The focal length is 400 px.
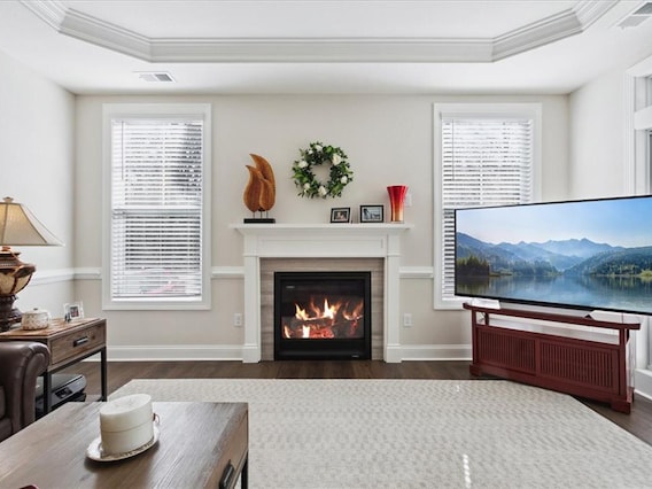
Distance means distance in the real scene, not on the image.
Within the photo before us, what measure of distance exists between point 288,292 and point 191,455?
2790 millimetres

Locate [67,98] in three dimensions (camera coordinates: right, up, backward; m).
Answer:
(-2.53, 1.43, -3.87)

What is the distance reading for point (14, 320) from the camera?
2474 millimetres

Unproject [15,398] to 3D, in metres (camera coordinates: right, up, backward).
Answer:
(-1.49, -0.74, -1.90)

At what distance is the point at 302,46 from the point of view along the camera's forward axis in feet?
10.6

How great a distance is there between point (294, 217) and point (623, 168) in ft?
9.42

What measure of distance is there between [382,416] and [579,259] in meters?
1.89

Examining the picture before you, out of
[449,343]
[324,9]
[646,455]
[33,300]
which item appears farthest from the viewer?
[449,343]

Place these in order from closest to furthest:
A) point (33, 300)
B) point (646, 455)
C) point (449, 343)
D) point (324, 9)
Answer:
1. point (646, 455)
2. point (324, 9)
3. point (33, 300)
4. point (449, 343)

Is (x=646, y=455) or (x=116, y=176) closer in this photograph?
(x=646, y=455)

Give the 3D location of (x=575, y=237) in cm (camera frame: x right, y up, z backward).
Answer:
(191, 6, -306)

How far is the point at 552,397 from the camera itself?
296 cm

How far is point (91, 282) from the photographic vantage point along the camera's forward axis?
398 centimetres

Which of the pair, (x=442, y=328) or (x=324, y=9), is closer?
(x=324, y=9)

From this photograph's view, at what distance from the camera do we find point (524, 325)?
138 inches

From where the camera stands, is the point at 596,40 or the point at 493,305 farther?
the point at 493,305

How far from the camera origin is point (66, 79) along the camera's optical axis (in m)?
3.62

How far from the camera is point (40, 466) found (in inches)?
45.5

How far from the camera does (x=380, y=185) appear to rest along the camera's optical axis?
4009 millimetres

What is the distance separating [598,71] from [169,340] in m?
4.69

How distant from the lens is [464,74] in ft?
11.5

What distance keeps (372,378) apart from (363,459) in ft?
4.41

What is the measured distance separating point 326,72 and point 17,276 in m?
2.75
